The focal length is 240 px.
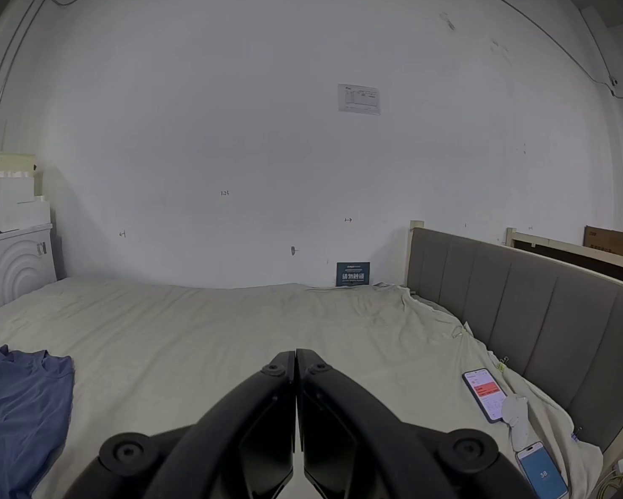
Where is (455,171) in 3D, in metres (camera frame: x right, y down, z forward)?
(0.830, -0.441, 1.177)

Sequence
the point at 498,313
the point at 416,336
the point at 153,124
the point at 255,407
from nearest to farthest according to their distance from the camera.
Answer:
the point at 255,407, the point at 498,313, the point at 416,336, the point at 153,124

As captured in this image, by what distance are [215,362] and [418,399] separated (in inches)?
19.32

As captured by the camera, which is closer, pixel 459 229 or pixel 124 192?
pixel 124 192

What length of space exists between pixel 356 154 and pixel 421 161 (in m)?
0.367

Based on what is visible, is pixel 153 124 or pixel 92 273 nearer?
pixel 153 124

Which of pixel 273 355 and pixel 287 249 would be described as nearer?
pixel 273 355

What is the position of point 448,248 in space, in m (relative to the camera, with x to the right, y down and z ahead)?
(0.507, -0.004, 0.799)

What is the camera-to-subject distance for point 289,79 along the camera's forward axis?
1.020 m

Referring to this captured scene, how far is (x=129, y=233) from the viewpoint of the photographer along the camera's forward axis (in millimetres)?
1085

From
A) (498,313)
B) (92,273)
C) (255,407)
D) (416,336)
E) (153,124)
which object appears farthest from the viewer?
(92,273)

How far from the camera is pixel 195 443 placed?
43 mm

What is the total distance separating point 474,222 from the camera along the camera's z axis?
1241 millimetres

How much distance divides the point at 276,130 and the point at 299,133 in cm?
11.4

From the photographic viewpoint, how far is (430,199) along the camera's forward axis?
46.96 inches

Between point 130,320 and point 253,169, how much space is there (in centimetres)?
85.0

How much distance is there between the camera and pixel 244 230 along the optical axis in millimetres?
1141

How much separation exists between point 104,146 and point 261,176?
1.016 meters

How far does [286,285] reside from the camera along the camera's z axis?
1.156 m

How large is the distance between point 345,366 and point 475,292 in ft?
1.498

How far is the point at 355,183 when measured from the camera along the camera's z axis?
1.146 m

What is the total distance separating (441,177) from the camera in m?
1.177

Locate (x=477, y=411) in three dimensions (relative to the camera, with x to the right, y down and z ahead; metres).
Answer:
(0.352, 0.337, 0.350)
